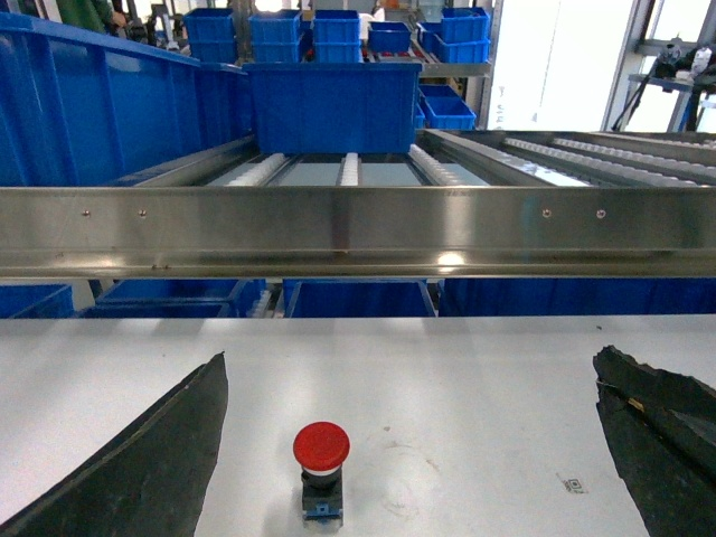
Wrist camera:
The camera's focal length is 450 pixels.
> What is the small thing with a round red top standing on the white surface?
It looks like a small button or knob, with a red disc on top of a narrow dark base.
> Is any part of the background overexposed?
Yes, the bright area at the upper right is washed out to white.
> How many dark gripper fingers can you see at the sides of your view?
You can see two dark gripper fingers, one on each side.
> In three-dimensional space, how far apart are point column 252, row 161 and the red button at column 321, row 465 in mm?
708 mm.
